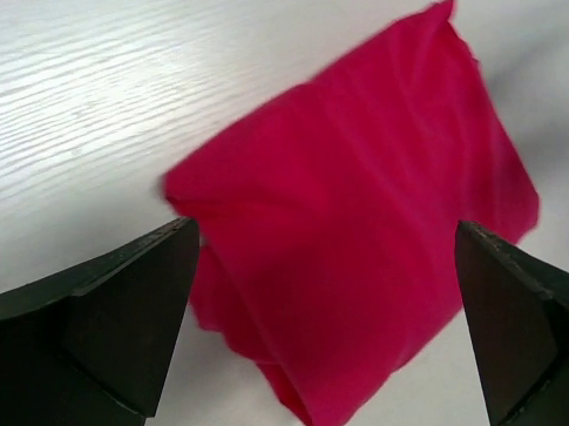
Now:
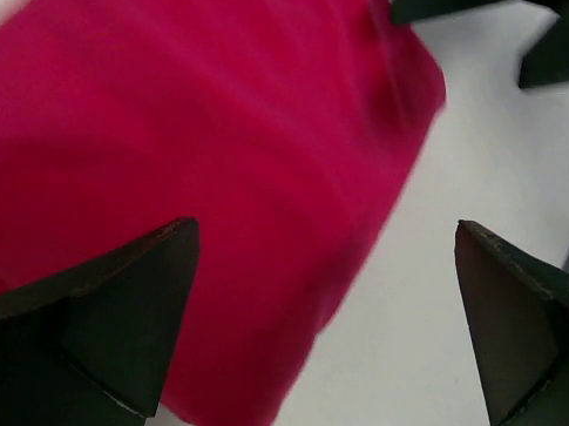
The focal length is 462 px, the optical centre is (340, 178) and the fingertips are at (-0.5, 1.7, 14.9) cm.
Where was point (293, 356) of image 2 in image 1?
[371, 381]
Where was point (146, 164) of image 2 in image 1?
[308, 217]
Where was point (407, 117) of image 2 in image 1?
[502, 229]
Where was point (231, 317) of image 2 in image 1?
[331, 340]
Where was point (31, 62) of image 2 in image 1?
[265, 138]
